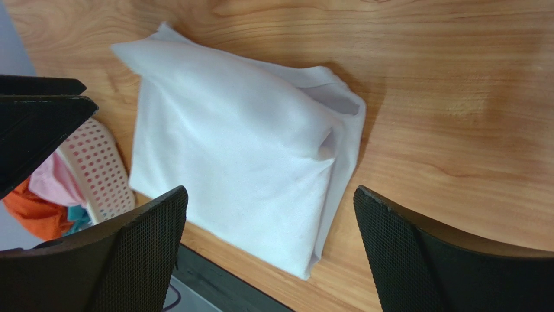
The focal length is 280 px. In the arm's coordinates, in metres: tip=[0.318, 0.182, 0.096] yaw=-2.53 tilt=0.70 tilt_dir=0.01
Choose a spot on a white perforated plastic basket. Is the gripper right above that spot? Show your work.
White perforated plastic basket: pixel (87, 152)
Spot straight below the gripper: (312, 153)
Error right in the picture ≈ -0.385 m
Error up in the picture ≈ -0.116 m
Picture right, in the arm's axes = (cos(yaw), sin(yaw)) = (cos(-2.53), sin(-2.53)) = (-0.819, -0.574)
Picture up, in the arm's axes = (-sin(yaw), cos(yaw)) = (0.574, -0.819)
Move = error right × picture right + error up × picture up = -0.385 × (-0.819, -0.574) + (-0.116) × (0.574, -0.819) = (0.249, 0.316) m
New position = tip + move = (0.318, 0.182) + (0.249, 0.316) = (0.567, 0.498) m
Length of the move = √(0.249² + 0.316²) = 0.402 m
Lined up (within 0.02 m)? 0.402 ≥ 0.02, so no
